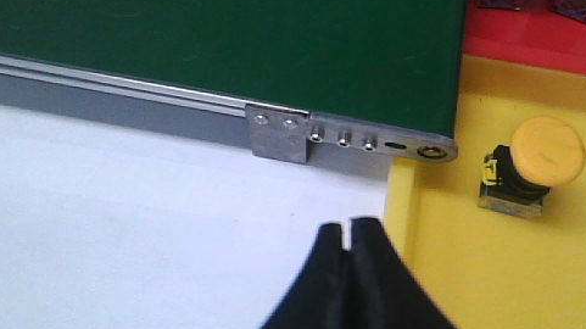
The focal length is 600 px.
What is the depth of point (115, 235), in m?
0.345
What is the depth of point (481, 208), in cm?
36.4
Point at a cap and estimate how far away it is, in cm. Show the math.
Position in the image: (547, 149)
Edges: (511, 152), (585, 152)
Apparent span = 585 - 511 = 74 px
True span ≈ 3.7 cm
Distance = focal length × true span / apparent span = 600 × 3.7 / 74 = 30.0 cm
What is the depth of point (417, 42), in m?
0.333
